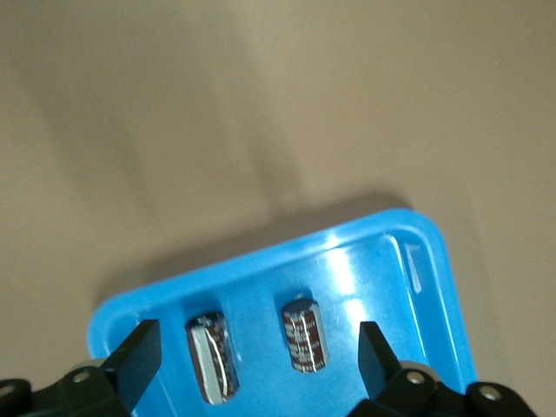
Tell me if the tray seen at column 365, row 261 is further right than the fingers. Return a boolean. True
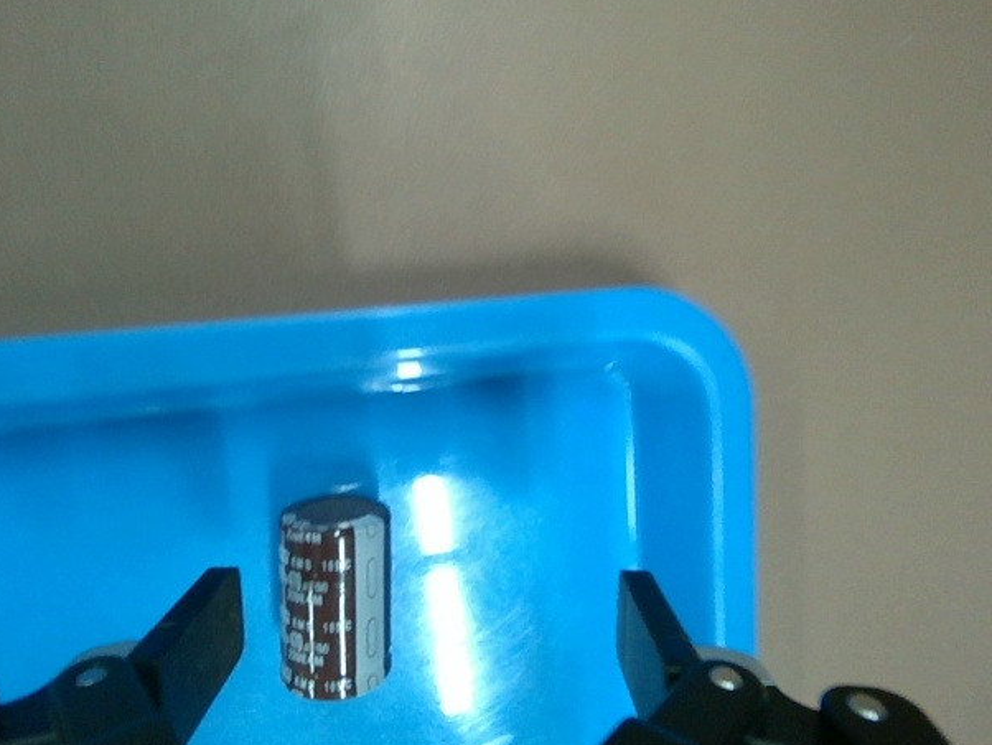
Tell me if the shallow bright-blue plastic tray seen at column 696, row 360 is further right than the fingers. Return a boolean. True
